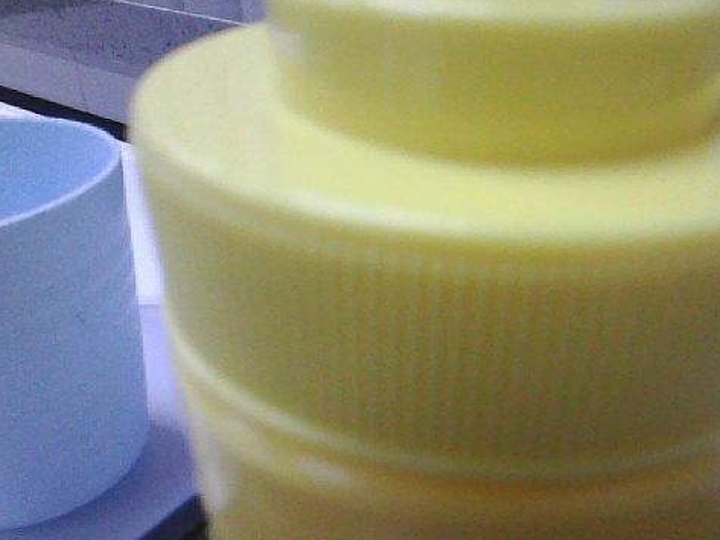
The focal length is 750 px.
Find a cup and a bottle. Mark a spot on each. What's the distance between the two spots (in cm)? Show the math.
Cup: pixel (55, 402), depth ≈ 16.8 cm
Bottle: pixel (501, 245), depth ≈ 6.3 cm
Gap across the image ≈ 9.4 cm
Depth gap = 16.8 - 6.3 = 10.5 cm
Straight-line distance = √(gap across the image² + depth gap²) = √(9.4² + 10.5²) = 14.1 cm
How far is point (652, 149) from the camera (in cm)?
9.0
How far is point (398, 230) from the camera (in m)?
0.064
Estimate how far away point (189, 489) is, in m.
0.201
